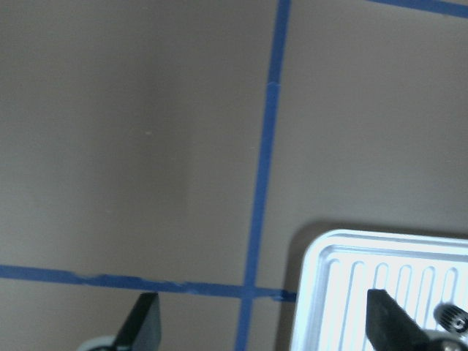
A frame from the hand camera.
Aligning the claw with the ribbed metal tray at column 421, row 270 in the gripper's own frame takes 13.9 centimeters right and 3.1 centimeters down.
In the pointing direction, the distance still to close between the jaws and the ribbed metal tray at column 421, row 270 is 11.5 centimeters.
